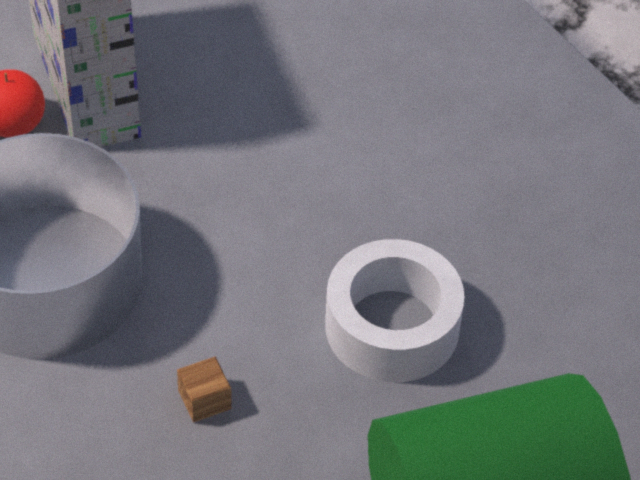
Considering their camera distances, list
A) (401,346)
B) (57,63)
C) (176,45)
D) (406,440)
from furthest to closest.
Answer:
(176,45), (57,63), (401,346), (406,440)

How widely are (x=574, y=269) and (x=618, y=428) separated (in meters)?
0.165

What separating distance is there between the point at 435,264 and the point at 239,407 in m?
0.204

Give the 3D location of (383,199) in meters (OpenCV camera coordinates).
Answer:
(0.057, -0.036, 1.640)

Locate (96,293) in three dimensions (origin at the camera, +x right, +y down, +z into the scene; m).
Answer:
(-0.181, 0.043, 1.479)

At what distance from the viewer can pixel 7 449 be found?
4.813ft

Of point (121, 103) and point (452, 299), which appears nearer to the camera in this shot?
point (452, 299)

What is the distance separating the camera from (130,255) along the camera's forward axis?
1496 millimetres

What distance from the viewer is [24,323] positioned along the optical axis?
148.0cm

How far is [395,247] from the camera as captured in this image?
1.545 meters

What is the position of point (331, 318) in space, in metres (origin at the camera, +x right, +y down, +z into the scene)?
(0.010, 0.065, 1.508)

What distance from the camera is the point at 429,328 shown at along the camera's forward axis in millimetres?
1493

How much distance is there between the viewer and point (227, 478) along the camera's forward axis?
1456mm

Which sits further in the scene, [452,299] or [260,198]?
[260,198]

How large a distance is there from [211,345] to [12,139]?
24.3 cm

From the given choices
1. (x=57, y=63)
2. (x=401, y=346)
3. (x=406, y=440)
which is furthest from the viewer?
(x=57, y=63)

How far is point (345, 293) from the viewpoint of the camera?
1513mm

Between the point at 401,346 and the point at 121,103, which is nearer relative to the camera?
the point at 401,346

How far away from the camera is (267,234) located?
1.611 meters

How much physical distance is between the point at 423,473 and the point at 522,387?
9.0 cm

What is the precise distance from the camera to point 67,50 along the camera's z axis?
1.559 m

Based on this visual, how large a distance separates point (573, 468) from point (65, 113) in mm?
825

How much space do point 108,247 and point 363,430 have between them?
11.24 inches
